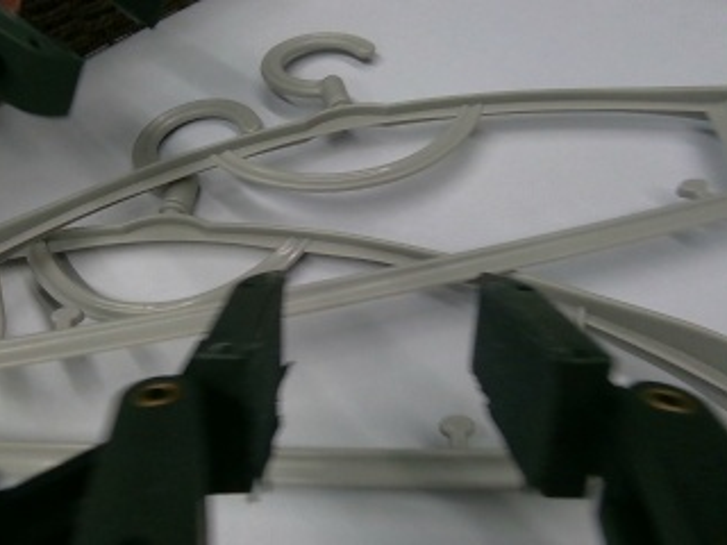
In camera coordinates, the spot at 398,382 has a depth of 7 in.
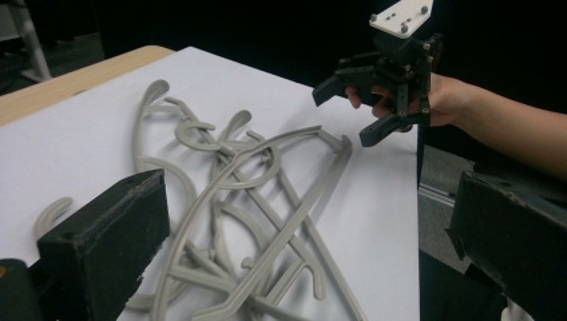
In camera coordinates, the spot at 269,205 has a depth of 12 in.
